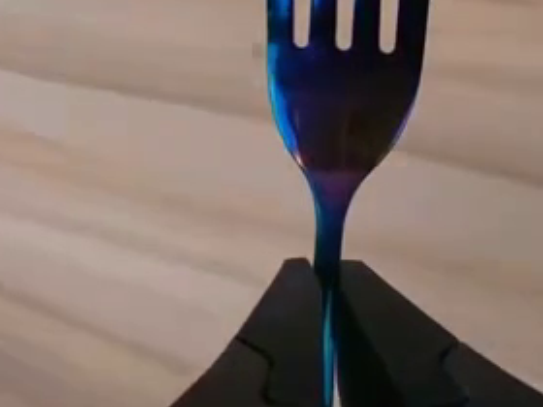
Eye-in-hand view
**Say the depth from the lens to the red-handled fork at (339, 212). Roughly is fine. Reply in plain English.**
I don't see the red-handled fork anywhere in the frame.

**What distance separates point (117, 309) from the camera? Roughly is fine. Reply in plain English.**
Around 0.25 m.

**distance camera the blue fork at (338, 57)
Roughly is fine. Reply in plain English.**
It's roughly 0.10 m from the lens.

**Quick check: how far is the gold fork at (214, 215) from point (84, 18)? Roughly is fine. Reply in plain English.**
I can't tell, because I don't see any gold fork.

